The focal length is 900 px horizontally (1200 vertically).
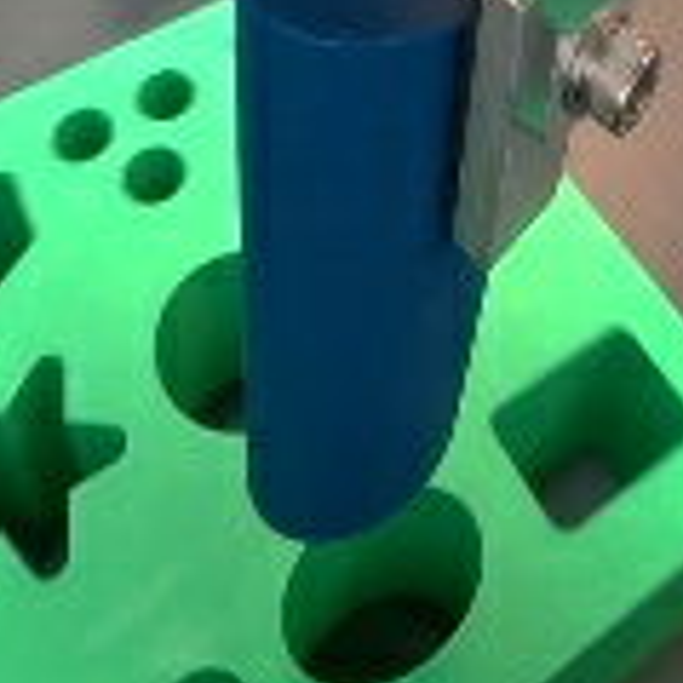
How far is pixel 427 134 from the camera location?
130 mm

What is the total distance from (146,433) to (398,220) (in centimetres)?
13.8

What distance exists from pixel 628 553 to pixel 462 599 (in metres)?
0.052

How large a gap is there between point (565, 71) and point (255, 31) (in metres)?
0.045

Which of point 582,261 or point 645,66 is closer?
point 645,66

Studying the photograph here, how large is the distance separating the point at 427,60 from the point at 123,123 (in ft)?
0.715

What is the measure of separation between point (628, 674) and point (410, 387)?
14.6 centimetres

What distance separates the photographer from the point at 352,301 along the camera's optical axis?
5.81 inches

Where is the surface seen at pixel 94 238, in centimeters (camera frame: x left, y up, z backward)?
(8.0, 2.5, -29.2)

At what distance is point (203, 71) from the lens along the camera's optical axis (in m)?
0.331

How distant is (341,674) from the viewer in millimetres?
270

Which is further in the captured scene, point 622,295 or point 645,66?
point 622,295

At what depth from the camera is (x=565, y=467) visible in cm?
30.6

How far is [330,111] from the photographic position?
0.126 m

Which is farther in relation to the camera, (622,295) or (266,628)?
(622,295)

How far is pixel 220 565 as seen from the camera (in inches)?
9.32

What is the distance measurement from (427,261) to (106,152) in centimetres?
19.4

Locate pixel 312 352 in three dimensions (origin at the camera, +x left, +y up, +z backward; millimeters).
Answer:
(5, -1, -155)

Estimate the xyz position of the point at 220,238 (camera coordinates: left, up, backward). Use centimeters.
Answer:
(3.9, 2.5, -29.2)

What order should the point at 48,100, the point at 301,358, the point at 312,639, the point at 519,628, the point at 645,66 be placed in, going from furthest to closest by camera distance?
the point at 48,100 → the point at 312,639 → the point at 519,628 → the point at 301,358 → the point at 645,66

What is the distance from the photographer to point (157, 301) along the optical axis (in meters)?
0.279

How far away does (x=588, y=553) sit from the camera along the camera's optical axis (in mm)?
237

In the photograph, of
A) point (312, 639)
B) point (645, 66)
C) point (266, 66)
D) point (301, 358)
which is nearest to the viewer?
point (645, 66)
